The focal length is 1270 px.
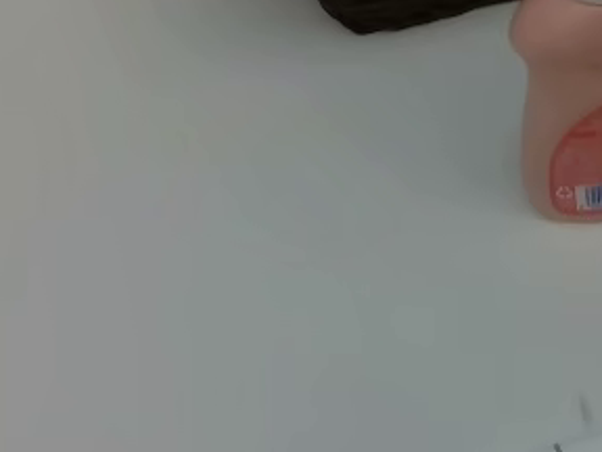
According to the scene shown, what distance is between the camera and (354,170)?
0.474 metres

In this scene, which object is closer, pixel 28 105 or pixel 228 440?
pixel 228 440

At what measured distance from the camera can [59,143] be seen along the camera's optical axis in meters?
0.508

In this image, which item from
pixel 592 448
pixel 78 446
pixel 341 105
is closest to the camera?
pixel 592 448

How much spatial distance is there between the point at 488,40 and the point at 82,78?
0.535 ft

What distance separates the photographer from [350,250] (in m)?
0.451

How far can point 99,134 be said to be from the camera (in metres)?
0.508

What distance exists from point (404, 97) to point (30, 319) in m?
0.161

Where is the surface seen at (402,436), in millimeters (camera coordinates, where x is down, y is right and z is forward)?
(67, 32, 400)

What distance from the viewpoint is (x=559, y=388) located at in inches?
15.74

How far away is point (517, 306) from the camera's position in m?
0.423

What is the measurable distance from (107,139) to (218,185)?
0.174 ft

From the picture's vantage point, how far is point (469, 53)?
1.644ft

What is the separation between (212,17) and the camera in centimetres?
53.9

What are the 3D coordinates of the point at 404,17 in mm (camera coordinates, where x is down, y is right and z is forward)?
(-82, 41, 509)

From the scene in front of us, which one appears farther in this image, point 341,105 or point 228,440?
point 341,105

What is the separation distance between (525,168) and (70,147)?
0.589ft

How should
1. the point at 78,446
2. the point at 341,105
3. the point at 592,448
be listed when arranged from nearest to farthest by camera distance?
the point at 592,448 → the point at 78,446 → the point at 341,105

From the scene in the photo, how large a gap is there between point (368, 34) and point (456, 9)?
3.7cm

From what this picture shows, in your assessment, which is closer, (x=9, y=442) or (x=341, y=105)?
(x=9, y=442)

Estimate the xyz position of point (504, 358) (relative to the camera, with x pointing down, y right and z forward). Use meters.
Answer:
(0.043, 0.067, 0.411)

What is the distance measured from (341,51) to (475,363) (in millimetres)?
158

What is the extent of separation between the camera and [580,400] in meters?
0.396
